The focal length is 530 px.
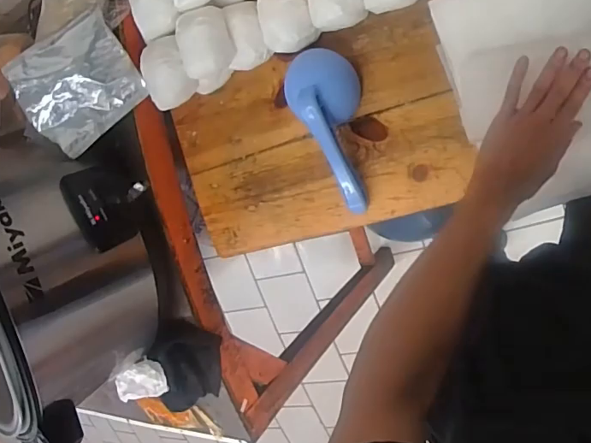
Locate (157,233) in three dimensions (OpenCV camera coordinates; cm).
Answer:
(-21.2, 2.3, 78.2)

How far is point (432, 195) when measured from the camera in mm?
630

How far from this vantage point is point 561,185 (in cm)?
56.1

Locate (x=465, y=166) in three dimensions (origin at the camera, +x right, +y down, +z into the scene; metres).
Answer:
(0.204, -0.066, 0.609)

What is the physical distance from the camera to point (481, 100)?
0.58m

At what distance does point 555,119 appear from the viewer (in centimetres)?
49.4

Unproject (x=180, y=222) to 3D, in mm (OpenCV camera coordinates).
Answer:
(-187, 6, 834)

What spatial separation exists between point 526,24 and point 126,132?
0.58m

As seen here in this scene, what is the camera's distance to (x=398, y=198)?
65.6cm

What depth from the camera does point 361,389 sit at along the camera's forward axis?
35.7cm

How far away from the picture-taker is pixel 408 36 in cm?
60.1

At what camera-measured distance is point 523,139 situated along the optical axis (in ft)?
1.63

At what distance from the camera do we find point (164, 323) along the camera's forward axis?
80.7 centimetres
